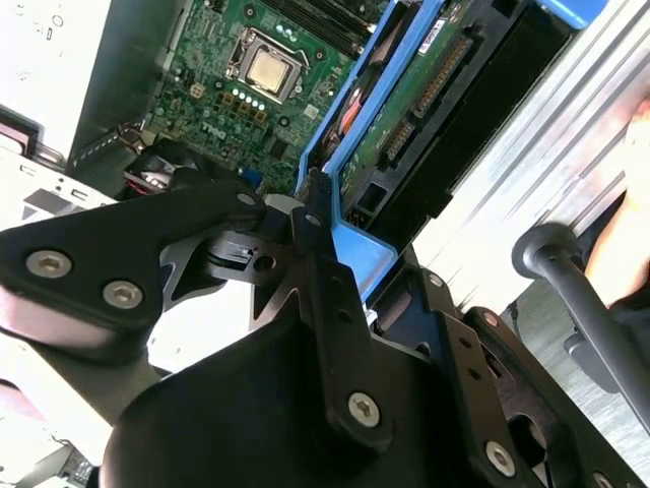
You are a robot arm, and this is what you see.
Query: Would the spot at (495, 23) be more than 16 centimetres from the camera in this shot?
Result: No
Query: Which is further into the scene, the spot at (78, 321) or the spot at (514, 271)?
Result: The spot at (514, 271)
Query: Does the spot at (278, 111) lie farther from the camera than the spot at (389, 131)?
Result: Yes
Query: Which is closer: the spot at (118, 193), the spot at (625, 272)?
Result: The spot at (118, 193)
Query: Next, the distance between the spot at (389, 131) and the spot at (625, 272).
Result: Approximately 60.2 centimetres
